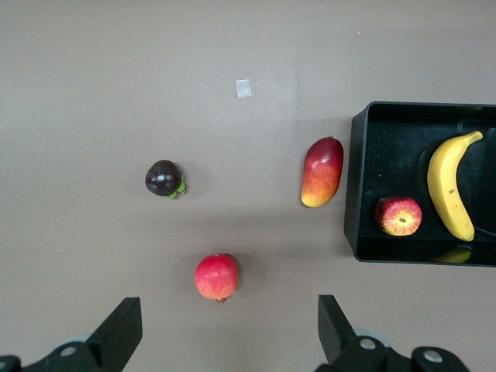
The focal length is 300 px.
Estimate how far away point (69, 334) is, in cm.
60.8
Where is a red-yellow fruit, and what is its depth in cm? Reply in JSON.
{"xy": [322, 170], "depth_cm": 48.3}
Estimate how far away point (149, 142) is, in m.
0.542
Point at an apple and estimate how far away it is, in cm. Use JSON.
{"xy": [397, 213], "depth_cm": 48.1}
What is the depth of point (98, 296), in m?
0.592
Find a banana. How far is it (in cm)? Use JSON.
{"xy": [443, 166], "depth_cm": 49.4}
